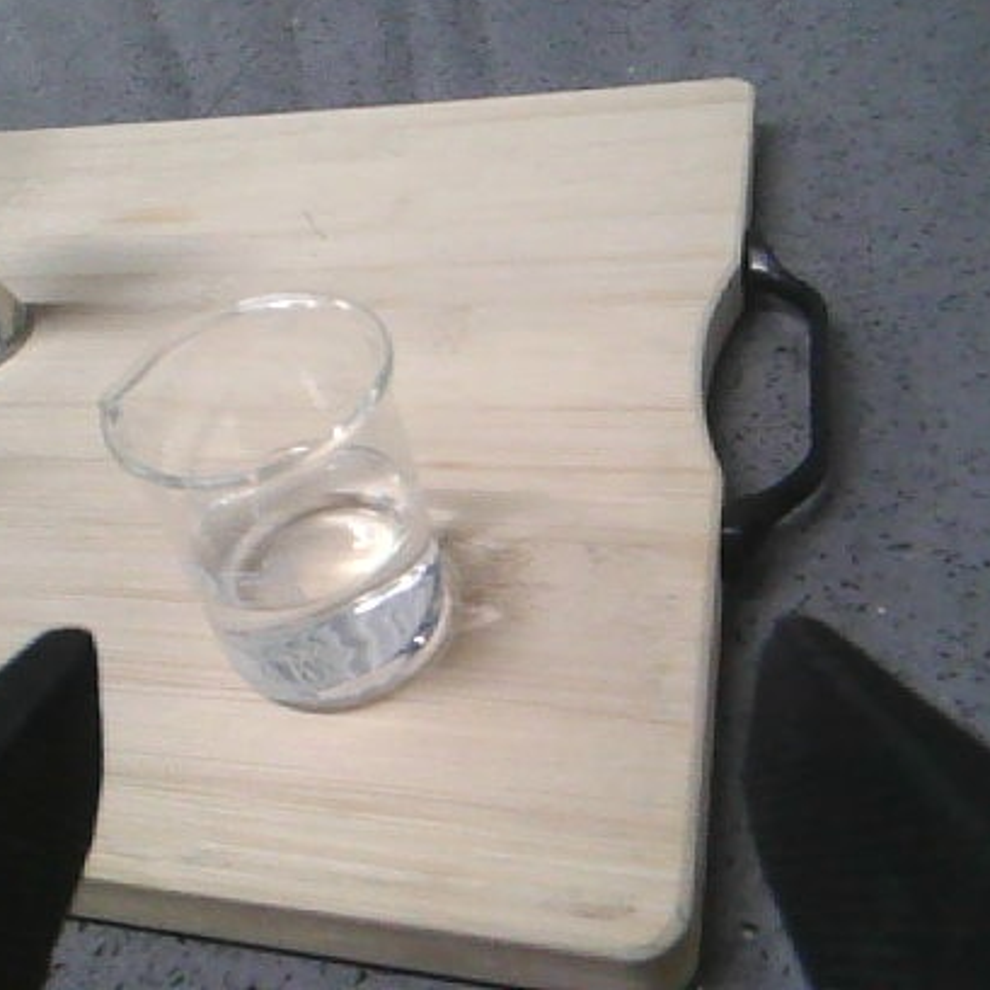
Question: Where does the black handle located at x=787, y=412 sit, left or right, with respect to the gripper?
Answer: Looks like right.

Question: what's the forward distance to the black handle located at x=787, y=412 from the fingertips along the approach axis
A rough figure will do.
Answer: Still 6 in.

